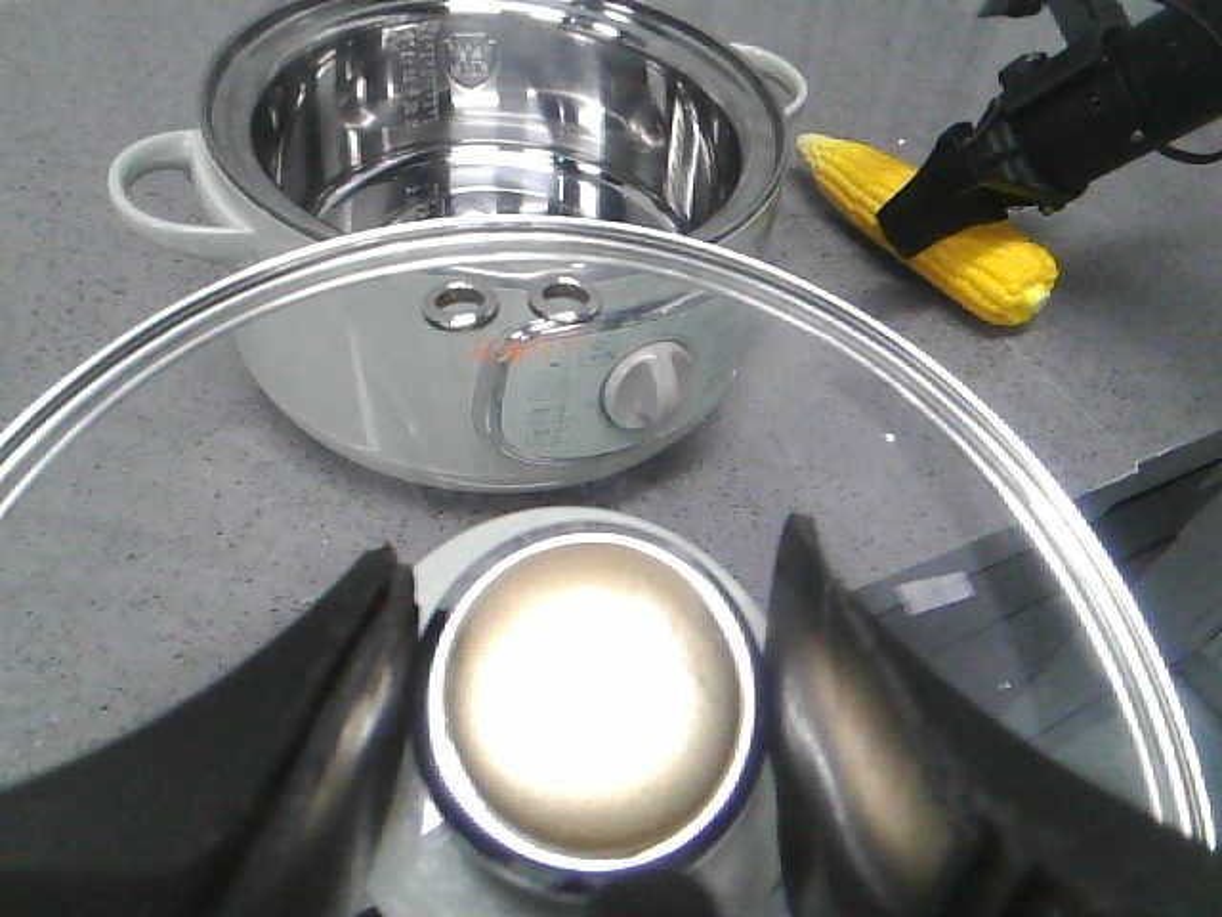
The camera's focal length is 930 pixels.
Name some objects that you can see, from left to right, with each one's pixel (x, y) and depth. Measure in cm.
- silver metal pot: [331, 117]; 44.8 cm
- yellow corn cob: [999, 274]; 50.5 cm

